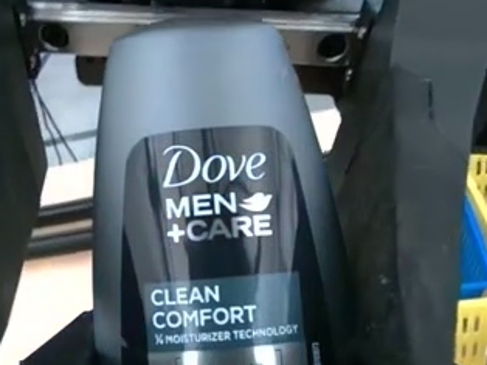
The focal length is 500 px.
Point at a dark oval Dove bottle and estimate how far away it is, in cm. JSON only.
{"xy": [217, 250], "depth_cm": 7.4}
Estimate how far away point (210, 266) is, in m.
0.074
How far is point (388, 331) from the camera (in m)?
0.070
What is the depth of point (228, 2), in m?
0.103
